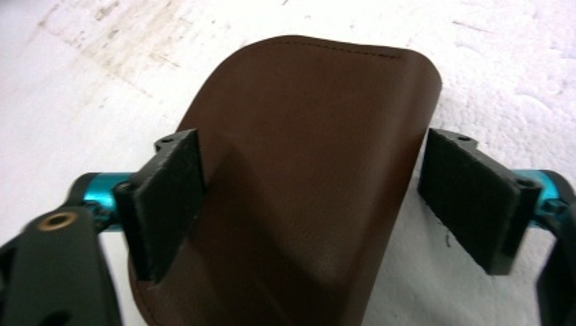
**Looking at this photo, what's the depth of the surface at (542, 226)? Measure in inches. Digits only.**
2.6

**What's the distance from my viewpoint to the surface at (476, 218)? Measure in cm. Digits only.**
7.2

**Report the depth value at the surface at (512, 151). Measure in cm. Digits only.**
9.6

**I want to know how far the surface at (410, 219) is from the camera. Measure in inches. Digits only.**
3.8

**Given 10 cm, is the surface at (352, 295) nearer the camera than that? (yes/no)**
Yes

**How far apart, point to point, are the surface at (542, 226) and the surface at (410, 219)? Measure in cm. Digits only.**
3.5

